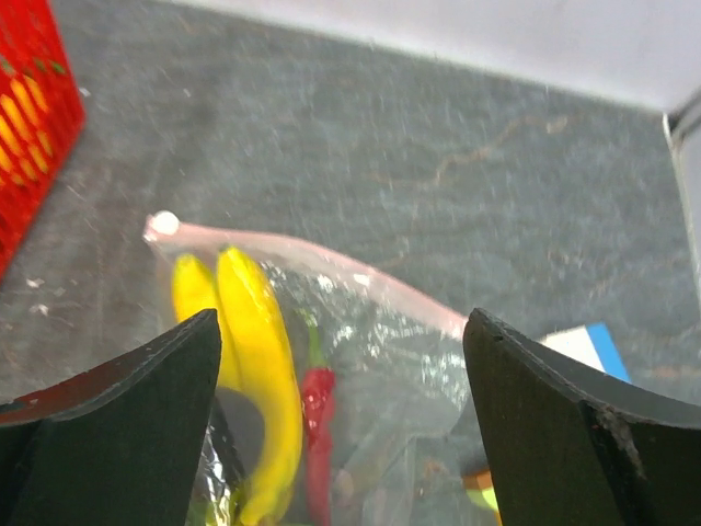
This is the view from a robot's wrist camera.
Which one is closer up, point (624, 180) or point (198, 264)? Point (198, 264) is closest.
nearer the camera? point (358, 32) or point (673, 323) Looks like point (673, 323).
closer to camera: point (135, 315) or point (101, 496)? Point (101, 496) is closer to the camera.
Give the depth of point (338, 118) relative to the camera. The camera is 49.5 cm from point (338, 118).
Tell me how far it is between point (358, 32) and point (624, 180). About 34.2 cm.
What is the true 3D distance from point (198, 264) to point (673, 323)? About 43.6 cm apart.
